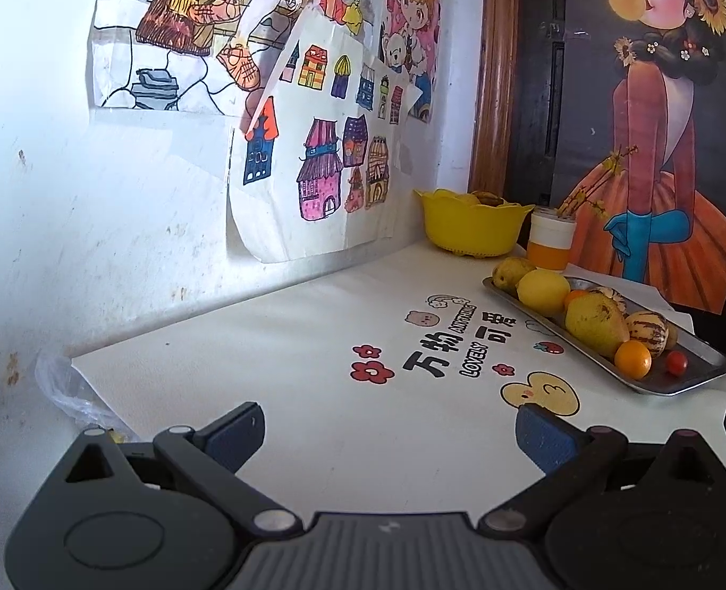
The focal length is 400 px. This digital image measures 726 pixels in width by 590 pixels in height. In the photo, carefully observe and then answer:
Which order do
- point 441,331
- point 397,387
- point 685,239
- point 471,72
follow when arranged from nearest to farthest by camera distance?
point 397,387 < point 441,331 < point 471,72 < point 685,239

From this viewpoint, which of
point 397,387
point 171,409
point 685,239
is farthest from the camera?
point 685,239

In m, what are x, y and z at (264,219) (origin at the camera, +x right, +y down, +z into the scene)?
(-0.091, -0.070, 0.355)

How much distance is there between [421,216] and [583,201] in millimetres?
478

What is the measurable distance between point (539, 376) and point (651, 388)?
98 mm

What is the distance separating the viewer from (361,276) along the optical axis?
49.3 cm

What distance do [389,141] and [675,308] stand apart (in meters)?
0.91

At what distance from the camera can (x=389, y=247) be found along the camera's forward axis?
63.6 cm

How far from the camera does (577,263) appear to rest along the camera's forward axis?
93.5 centimetres

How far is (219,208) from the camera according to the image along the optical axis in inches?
12.10

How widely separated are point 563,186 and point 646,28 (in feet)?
1.81

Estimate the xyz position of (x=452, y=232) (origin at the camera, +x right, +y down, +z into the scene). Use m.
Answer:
(0.148, -0.105, 0.645)

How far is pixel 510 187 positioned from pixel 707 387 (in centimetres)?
78.7

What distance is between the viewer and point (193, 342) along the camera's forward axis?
24.4 centimetres

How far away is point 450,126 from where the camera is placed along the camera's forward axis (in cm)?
77.6

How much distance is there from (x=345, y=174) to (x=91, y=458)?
427mm

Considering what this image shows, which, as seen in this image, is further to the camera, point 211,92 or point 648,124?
point 648,124

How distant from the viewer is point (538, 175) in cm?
91.6

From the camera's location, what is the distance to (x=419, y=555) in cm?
4.9

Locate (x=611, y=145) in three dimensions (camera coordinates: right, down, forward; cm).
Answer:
(62.9, -39.2, 81.0)

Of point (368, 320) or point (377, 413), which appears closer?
point (377, 413)

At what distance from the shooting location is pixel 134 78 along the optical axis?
0.655 feet

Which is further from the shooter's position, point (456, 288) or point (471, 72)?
point (471, 72)
